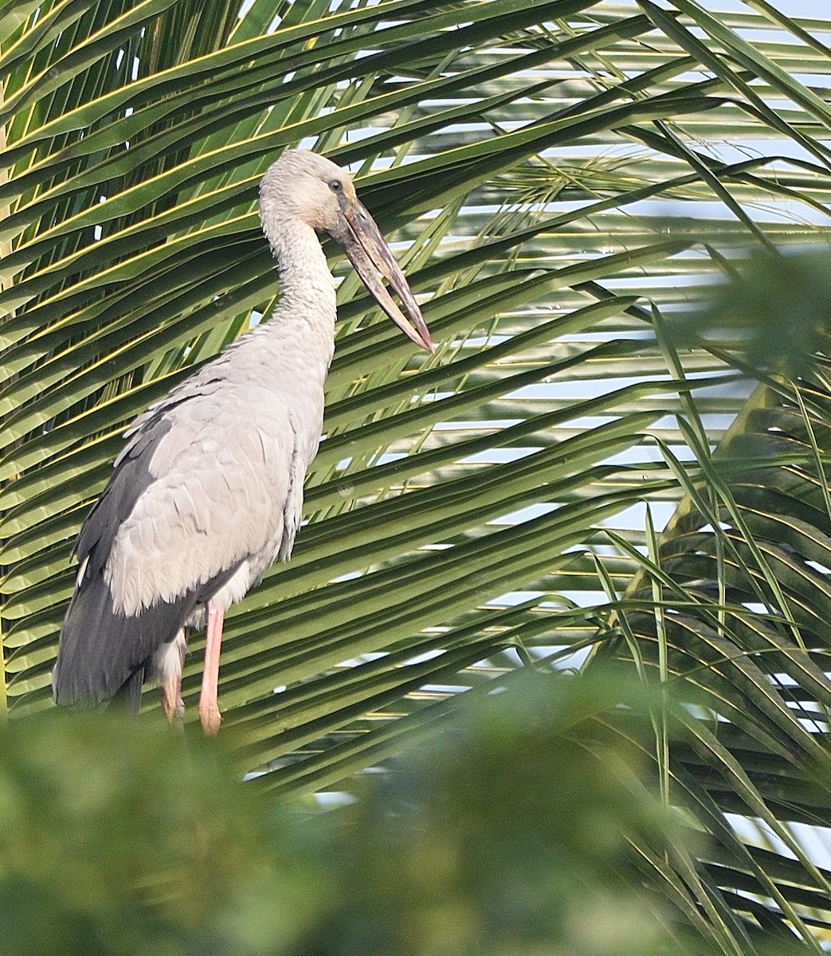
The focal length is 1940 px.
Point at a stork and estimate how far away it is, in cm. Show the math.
Pixel: (219, 460)
Opposite edges: (95, 704), (353, 188)
Apparent size = sqrt((353 - 95)**2 + (704 - 188)**2) = 577 px
Physical size ~ 48.0 cm
Depth = focal length * physical size / apparent size = 1940 * 48.0 / 577 = 161.4 cm
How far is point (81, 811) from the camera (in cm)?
71.2
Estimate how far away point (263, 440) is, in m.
1.618
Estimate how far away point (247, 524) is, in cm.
161.4
